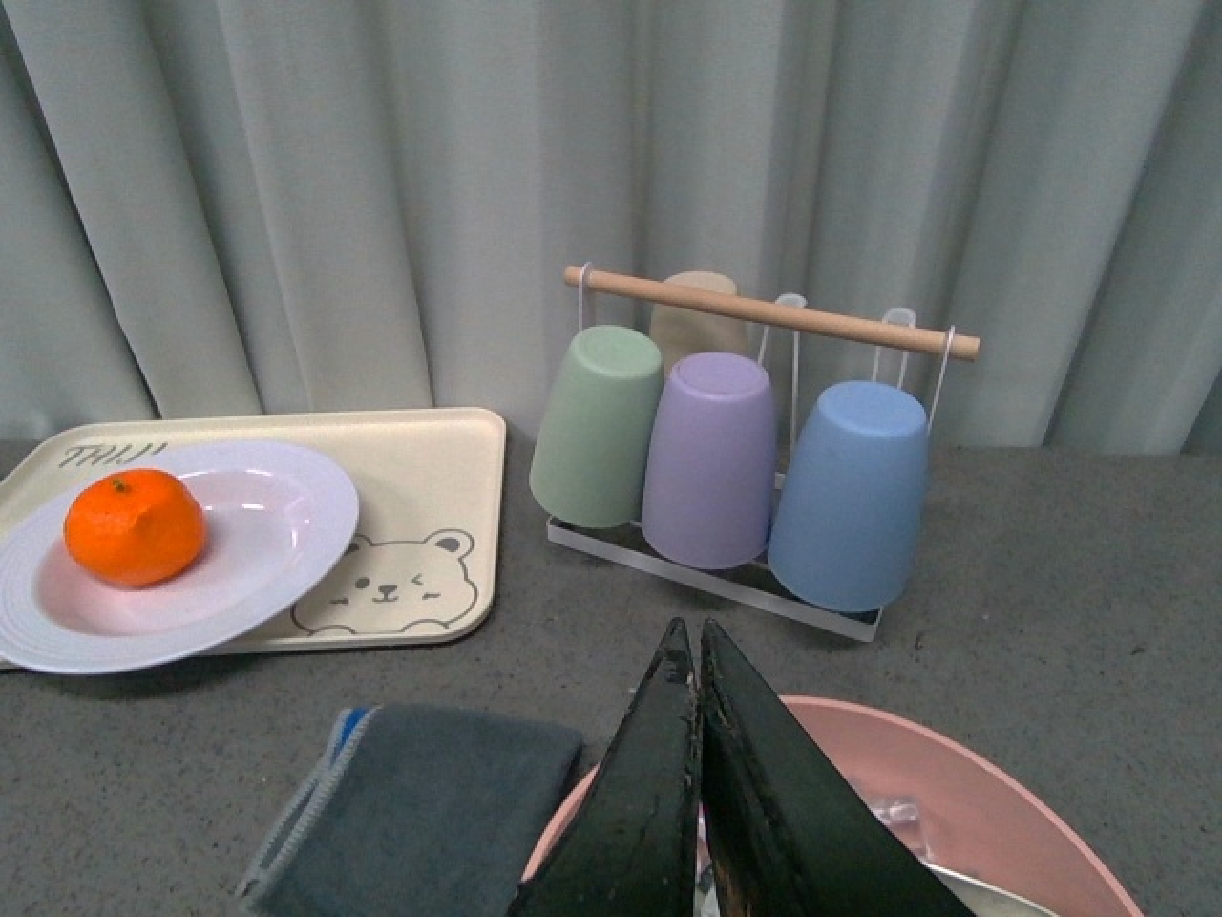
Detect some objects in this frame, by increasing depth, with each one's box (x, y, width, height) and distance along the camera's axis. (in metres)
- pink bowl: [525, 697, 617, 220]; 0.277 m
- dark gray cloth: [237, 705, 345, 212]; 0.351 m
- blue cup: [768, 380, 160, 233]; 0.384 m
- purple cup: [642, 352, 135, 217]; 0.405 m
- green cup: [529, 325, 135, 204]; 0.432 m
- orange fruit: [63, 468, 143, 118]; 0.464 m
- cup drying rack: [546, 264, 434, 378]; 0.485 m
- beige cup: [649, 271, 99, 105]; 0.499 m
- cream bear tray: [0, 409, 506, 244]; 0.517 m
- white plate: [0, 441, 359, 233]; 0.551 m

